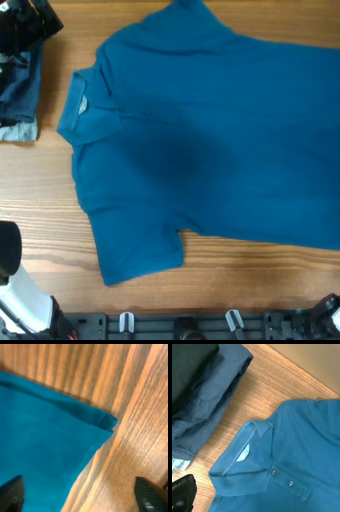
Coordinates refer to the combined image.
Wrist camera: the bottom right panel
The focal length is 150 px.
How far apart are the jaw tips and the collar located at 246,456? Approximately 27.5 centimetres.
